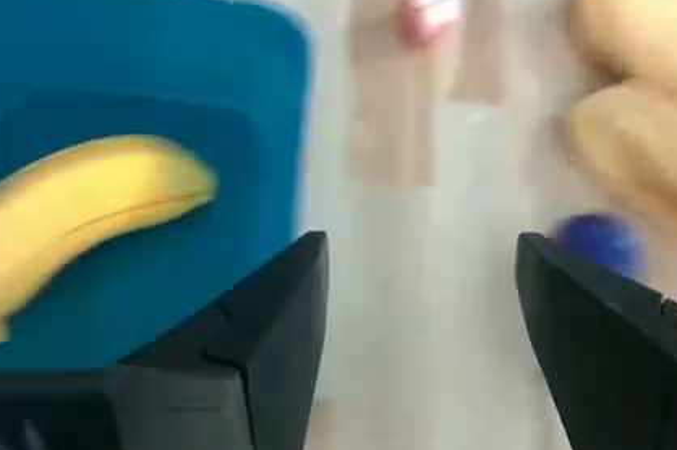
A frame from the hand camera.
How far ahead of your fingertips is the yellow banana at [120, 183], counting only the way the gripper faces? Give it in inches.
3 in.
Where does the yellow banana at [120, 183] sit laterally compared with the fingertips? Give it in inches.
4 in to the left.
